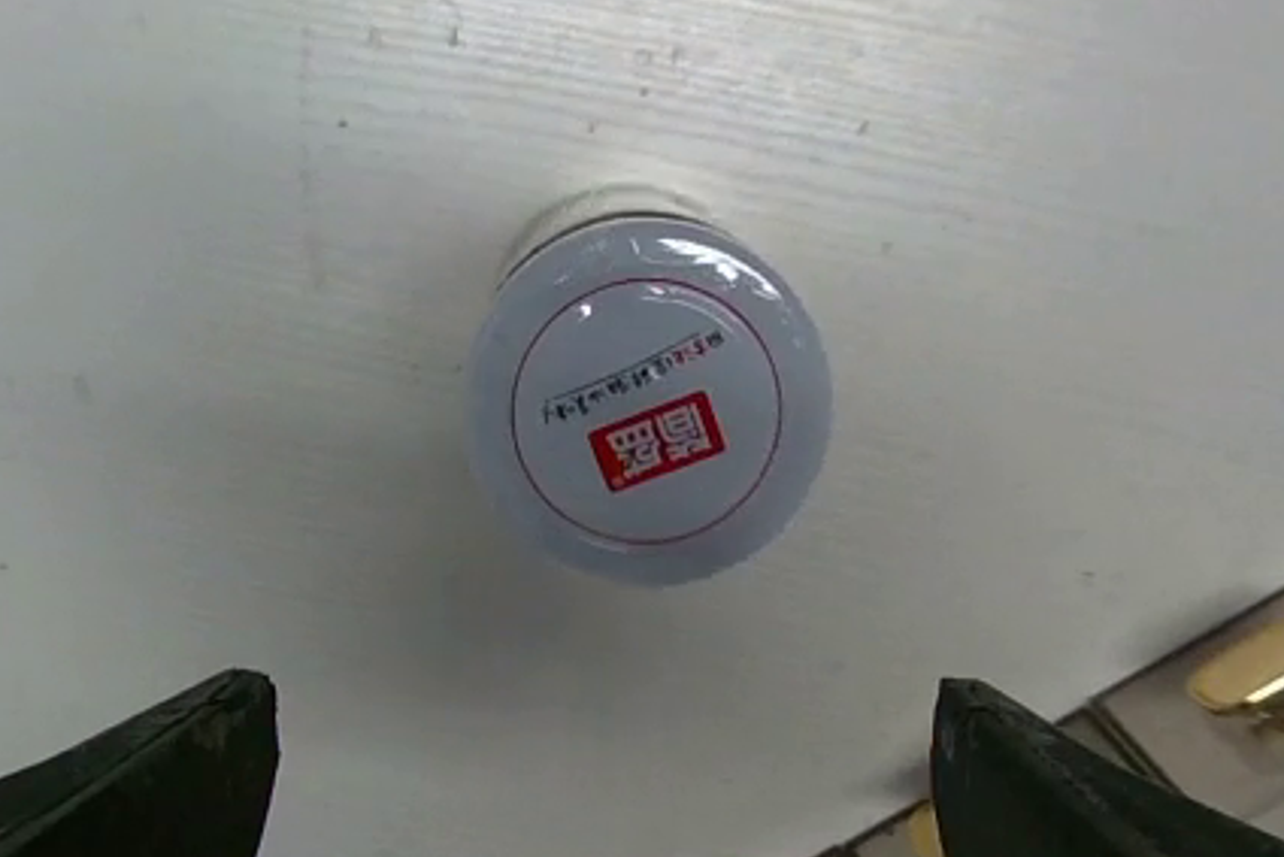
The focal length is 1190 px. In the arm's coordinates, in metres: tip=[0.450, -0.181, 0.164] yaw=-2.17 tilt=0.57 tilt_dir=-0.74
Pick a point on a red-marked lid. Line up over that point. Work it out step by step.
Red-marked lid: at (649, 428)
Where the gripper would land: (581, 562)
Offset right in the picture ≈ 0.012 m
Offset up in the picture ≈ 0.024 m
Picture right, in the arm's axes = (cos(yaw), sin(yaw)) = (cos(-2.17), sin(-2.17)) = (-0.564, -0.826)
Picture up, in the arm's axes = (-sin(yaw), cos(yaw)) = (0.826, -0.564)
Move = offset right * picture right + offset up * picture up = 0.012 * (-0.564, -0.826) + 0.024 * (0.826, -0.564) = (0.013, -0.023) m
New position = tip + move = (0.450, -0.181) + (0.013, -0.023) = (0.463, -0.204) m
Length of the move = sqrt(0.013^2 + (-0.023)^2) = 0.026 m
Lined up to begin with (within 0.02 m)? 0.026 >= 0.02, so no
